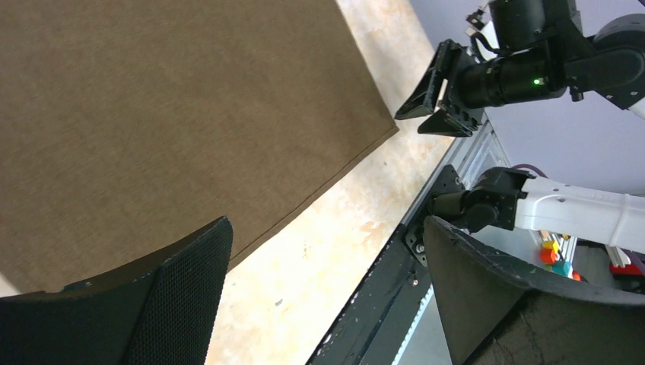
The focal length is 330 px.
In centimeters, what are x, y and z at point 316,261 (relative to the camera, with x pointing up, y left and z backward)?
(-9.9, 1.4, -41.2)

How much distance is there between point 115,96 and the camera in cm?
29.8

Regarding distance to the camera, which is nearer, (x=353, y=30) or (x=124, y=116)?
(x=124, y=116)

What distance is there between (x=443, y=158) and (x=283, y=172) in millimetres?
351

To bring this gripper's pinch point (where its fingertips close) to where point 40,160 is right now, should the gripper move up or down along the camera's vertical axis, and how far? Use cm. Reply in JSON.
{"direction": "up", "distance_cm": 3.7}

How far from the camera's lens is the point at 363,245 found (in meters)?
0.463

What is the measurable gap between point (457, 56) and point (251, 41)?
0.263m

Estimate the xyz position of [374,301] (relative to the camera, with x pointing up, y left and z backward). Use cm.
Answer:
(-16.7, -6.5, -45.9)

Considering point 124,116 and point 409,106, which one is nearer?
point 124,116

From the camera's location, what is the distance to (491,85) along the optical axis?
385mm

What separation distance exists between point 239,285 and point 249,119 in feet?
0.608

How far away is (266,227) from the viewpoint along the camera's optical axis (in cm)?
37.6

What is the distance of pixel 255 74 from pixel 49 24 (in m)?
0.190

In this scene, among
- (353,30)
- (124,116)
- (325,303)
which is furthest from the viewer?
(353,30)

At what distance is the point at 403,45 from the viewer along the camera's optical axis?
0.586 metres

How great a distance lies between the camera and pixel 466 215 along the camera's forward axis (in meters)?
0.481

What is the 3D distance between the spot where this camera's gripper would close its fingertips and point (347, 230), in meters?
0.305

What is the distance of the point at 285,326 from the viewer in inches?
14.69

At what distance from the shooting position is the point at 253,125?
1.254ft

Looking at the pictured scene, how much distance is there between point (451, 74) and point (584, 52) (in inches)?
5.56

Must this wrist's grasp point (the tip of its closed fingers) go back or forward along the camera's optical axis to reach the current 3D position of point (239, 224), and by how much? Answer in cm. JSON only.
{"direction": "forward", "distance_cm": 20.6}

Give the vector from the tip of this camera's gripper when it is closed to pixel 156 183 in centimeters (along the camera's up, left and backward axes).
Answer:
(1.8, 16.3, -16.1)

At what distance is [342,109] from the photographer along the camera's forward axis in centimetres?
47.3

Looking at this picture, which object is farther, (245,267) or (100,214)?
(245,267)

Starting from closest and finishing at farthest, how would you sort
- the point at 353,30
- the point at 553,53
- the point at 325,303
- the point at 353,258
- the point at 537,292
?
the point at 537,292
the point at 553,53
the point at 325,303
the point at 353,258
the point at 353,30

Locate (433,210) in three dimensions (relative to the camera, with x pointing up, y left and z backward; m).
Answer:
(-0.046, -0.175, -0.546)

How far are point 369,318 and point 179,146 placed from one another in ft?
1.067
